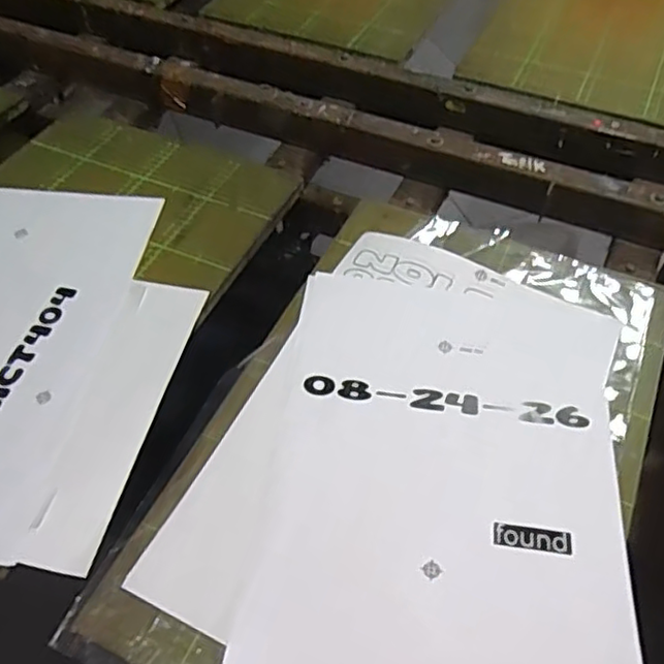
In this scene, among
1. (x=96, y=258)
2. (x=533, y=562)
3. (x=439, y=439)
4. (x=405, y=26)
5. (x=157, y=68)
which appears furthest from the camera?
(x=405, y=26)

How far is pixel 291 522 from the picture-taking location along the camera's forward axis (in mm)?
590

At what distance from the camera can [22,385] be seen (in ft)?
2.277

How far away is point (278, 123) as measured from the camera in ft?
3.089

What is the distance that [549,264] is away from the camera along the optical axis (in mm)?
788

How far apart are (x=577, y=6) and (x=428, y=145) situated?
53.8 centimetres

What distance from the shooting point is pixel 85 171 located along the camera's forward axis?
0.919 meters

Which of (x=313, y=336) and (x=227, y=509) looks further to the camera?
(x=313, y=336)

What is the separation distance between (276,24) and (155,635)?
3.246ft

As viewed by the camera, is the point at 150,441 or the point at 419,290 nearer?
the point at 150,441

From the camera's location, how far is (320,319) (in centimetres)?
73.2

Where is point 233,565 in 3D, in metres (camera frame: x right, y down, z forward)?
(-0.083, 0.198, 0.567)

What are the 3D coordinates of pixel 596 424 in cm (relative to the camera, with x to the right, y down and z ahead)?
(25.9, 9.1, 65.3)

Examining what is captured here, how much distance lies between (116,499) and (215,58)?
764 mm

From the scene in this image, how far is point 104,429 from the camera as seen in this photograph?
65.3cm

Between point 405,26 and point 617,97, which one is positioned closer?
point 617,97

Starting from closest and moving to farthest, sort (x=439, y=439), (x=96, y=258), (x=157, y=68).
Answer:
1. (x=439, y=439)
2. (x=96, y=258)
3. (x=157, y=68)

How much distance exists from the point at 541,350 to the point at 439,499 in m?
0.211

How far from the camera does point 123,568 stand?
576 millimetres

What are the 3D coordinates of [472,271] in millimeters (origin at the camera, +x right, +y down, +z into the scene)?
(164, -71, 781)

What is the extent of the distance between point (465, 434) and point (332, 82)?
0.618 m

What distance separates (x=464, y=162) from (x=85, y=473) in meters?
0.589

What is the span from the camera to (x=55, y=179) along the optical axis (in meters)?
0.899
